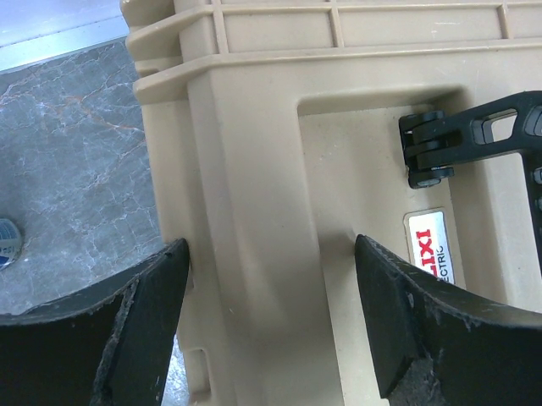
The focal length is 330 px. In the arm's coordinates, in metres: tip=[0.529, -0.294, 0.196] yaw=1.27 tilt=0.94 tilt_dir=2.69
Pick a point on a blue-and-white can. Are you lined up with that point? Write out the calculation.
Blue-and-white can: pixel (10, 236)
Where the gripper would land if it went straight down: (271, 247)
Gap right in the picture ≈ -0.192 m
Gap up in the picture ≈ 0.001 m
Picture right, in the arm's axes = (cos(yaw), sin(yaw)) = (cos(1.27), sin(1.27)) = (0.296, 0.955)
Picture up, in the arm's axes = (-sin(yaw), cos(yaw)) = (-0.955, 0.296)
Move = gap right × picture right + gap up × picture up = -0.192 × (0.296, 0.955) + 0.001 × (-0.955, 0.296) = (-0.058, -0.183) m
New position = tip + move = (0.529, -0.294) + (-0.058, -0.183) = (0.471, -0.477) m
Distance to move = √((-0.058)² + (-0.183)²) = 0.192 m
Lined up (within 0.02 m)? 0.192 ≥ 0.02, so no
